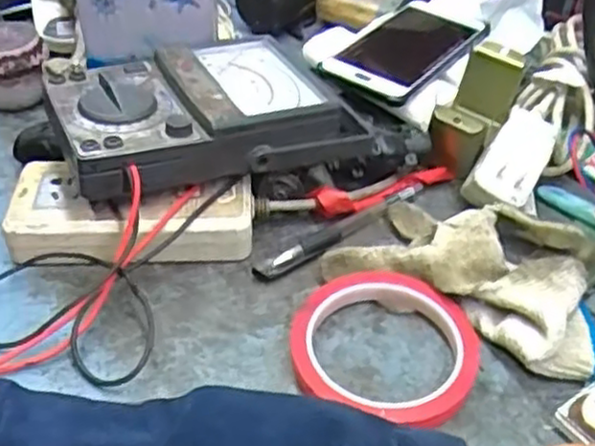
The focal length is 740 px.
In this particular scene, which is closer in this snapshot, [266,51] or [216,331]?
[216,331]

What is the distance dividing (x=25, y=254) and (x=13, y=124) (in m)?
0.18

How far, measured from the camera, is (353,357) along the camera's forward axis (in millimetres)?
413

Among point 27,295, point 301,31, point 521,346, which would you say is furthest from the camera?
point 301,31

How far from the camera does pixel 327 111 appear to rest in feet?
1.51

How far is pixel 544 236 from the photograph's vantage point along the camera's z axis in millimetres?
462

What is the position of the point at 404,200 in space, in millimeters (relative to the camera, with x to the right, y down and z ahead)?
(72, -15, 501)

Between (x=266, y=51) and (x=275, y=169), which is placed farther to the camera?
(x=266, y=51)

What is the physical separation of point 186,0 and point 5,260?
0.698ft

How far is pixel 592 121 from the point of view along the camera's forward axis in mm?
530

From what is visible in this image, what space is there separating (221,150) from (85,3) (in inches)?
6.98

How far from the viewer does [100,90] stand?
0.47m

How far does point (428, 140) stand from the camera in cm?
50.6

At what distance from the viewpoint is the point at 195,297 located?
0.44 m

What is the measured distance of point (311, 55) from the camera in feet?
2.10

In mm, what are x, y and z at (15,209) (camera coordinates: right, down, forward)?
(-172, -8, 448)

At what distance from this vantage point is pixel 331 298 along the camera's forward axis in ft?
1.40

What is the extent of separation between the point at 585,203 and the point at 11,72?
0.42 metres

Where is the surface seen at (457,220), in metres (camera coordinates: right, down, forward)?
(0.095, -0.001, 0.443)

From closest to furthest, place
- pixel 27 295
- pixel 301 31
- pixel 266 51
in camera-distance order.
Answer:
pixel 27 295 < pixel 266 51 < pixel 301 31

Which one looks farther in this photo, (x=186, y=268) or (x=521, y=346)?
(x=186, y=268)

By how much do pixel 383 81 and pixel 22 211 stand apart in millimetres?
283

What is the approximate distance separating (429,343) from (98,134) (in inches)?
8.75
